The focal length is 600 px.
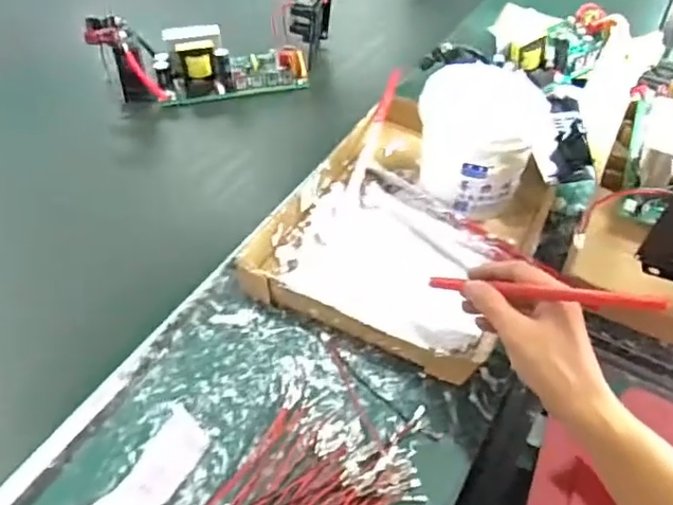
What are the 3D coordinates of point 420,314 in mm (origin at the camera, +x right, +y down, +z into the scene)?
(78, 58, 547)

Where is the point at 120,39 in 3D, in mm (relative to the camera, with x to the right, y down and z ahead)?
(-248, -248, 737)

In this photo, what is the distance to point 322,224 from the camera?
2.025 ft

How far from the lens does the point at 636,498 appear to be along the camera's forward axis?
0.363 metres

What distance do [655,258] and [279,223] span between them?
1.129ft

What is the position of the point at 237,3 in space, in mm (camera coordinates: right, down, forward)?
(-275, -708, 1753)

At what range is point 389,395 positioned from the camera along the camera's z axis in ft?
1.622

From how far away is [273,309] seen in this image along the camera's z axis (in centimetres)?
55.5

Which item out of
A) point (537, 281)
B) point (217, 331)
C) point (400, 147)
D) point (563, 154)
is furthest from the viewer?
point (400, 147)

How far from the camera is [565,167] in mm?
627

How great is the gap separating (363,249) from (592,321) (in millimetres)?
231

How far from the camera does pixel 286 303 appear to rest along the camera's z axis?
21.48 inches

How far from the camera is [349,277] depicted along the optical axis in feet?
1.904

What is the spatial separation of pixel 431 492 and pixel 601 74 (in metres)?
0.583

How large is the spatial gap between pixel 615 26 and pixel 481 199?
345mm

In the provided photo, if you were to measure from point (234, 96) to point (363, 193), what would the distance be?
26.4cm

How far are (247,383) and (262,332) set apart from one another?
0.159 feet

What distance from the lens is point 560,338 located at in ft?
1.320

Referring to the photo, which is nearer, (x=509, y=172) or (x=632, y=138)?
(x=632, y=138)

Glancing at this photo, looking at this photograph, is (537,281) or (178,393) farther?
(178,393)

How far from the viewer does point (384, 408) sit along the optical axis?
487mm

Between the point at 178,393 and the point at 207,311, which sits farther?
the point at 207,311

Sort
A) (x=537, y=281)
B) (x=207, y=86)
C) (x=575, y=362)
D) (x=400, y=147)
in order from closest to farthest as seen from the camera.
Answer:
1. (x=575, y=362)
2. (x=537, y=281)
3. (x=400, y=147)
4. (x=207, y=86)
